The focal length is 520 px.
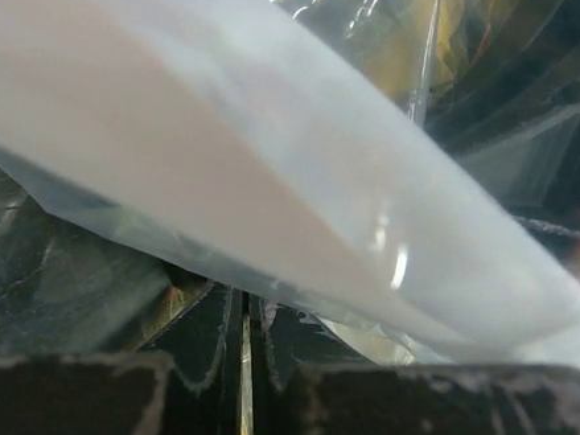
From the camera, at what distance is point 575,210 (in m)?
0.163

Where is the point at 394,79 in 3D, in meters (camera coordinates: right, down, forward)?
(0.054, -0.072, 0.271)

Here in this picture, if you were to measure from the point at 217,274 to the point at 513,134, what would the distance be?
0.306ft

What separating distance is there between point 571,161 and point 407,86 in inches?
5.42

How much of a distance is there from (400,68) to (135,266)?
0.630ft

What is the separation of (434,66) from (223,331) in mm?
261

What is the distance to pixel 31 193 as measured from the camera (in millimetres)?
118

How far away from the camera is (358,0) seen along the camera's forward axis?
0.784 ft

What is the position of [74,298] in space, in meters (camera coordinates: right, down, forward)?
(-0.055, 0.021, 0.130)

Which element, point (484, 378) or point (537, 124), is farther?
point (537, 124)

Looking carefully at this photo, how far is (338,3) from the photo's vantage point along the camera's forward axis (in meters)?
0.226

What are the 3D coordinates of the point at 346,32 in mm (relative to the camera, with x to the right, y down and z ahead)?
(26, -84, 233)

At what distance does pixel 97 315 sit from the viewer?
0.136m

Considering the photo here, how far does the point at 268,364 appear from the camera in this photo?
0.076m

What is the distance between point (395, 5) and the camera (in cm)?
26.9

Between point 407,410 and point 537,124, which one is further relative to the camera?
point 537,124

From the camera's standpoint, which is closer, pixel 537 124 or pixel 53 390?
pixel 53 390

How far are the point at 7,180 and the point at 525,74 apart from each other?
15.0cm

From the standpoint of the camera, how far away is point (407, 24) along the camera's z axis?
0.922 feet

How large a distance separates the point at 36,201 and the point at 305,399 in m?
0.106

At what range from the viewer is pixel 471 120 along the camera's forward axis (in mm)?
165
